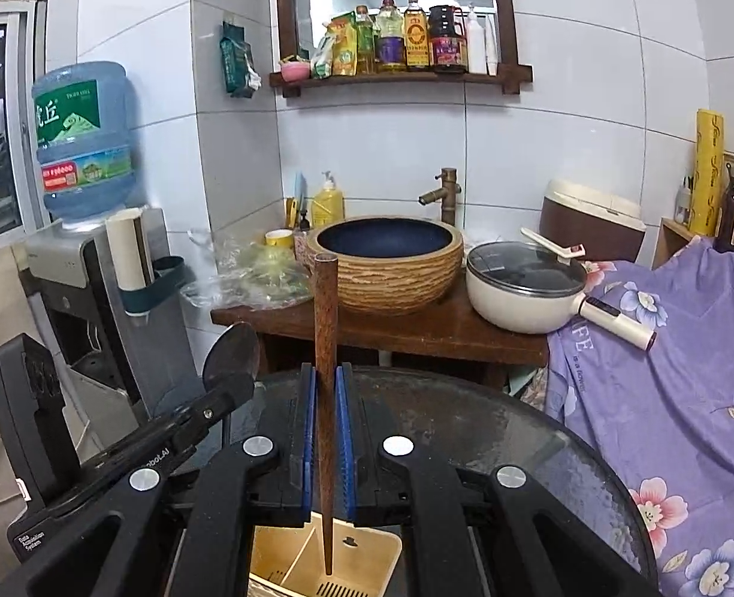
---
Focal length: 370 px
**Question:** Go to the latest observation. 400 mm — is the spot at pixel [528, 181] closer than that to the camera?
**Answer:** No.

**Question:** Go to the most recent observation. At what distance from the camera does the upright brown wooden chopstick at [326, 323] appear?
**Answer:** The upright brown wooden chopstick at [326, 323] sits about 120 mm away.

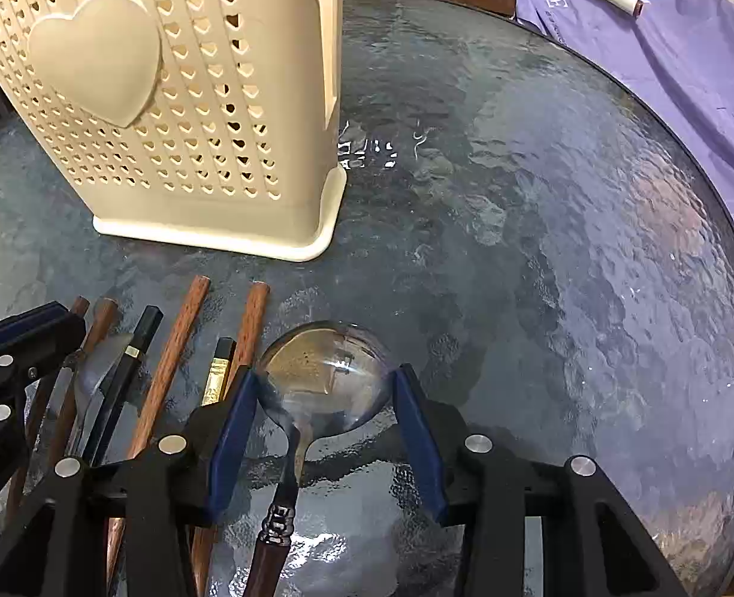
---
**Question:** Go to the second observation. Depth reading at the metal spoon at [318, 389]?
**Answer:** Depth: 111 mm.

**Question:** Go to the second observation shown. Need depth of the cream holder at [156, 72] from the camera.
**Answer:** 77 mm.

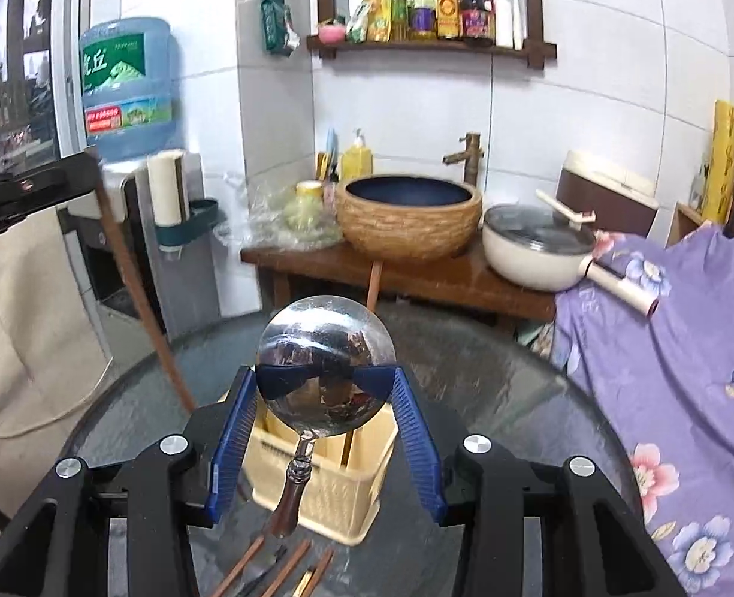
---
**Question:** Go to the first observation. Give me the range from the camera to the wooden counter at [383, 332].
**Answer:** It's 778 mm away.

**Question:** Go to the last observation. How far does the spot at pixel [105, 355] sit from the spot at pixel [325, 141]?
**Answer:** ~1099 mm

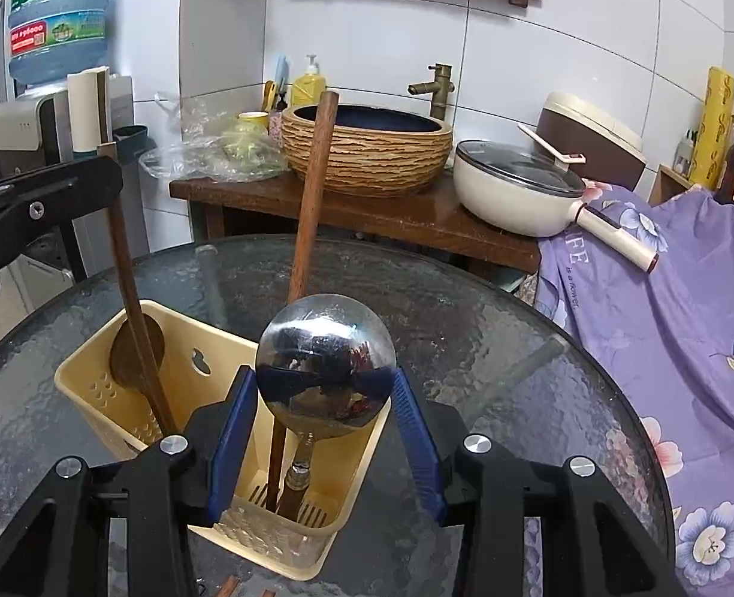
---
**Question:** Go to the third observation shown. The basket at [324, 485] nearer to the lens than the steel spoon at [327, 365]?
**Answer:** No.

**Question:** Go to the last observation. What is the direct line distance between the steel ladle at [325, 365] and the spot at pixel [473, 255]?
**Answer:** It comes to 600 mm.

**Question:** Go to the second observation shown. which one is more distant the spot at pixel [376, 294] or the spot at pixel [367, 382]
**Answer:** The spot at pixel [376, 294].

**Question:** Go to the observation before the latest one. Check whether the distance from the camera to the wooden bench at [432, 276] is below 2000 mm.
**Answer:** Yes.

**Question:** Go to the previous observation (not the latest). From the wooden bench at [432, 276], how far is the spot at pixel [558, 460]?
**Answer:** About 514 mm, straight-line.

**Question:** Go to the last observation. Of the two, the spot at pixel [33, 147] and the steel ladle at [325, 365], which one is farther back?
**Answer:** the spot at pixel [33, 147]

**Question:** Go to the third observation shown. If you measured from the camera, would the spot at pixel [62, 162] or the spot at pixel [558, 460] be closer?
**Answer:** Closer: the spot at pixel [62, 162]

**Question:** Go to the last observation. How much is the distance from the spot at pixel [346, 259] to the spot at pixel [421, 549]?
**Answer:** I'd say 405 mm.

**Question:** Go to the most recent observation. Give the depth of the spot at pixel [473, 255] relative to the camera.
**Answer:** That's 667 mm.

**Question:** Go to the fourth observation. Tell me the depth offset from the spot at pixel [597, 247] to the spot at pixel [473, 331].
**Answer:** Around -155 mm, I think.

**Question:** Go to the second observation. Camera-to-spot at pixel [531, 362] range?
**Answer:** The camera is 141 mm from the spot at pixel [531, 362].

